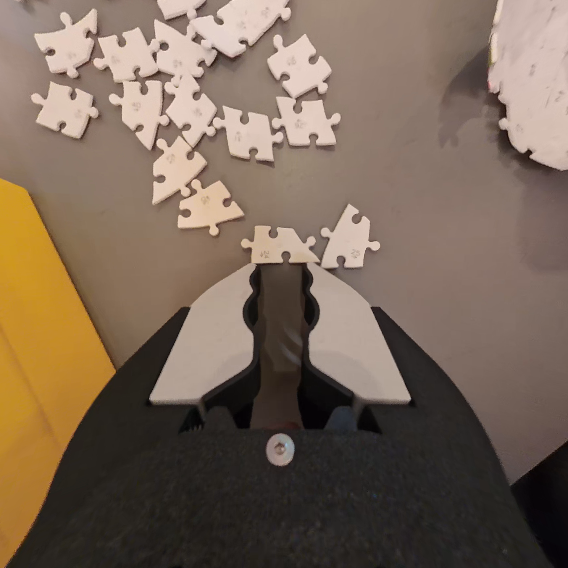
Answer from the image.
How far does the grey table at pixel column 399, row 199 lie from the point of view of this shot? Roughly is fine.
approximately 6 in

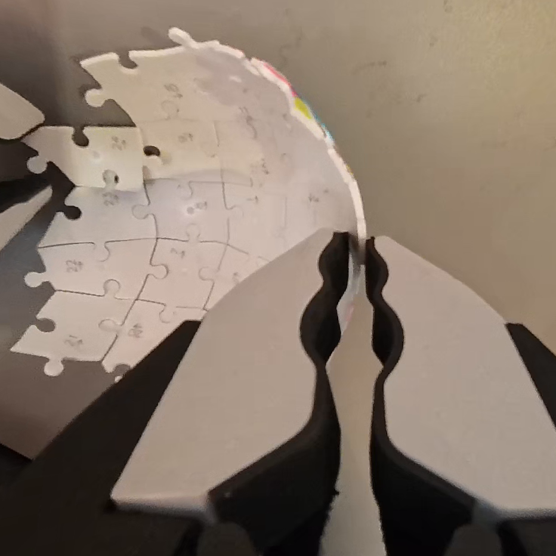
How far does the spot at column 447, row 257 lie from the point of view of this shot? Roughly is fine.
approximately 8 in

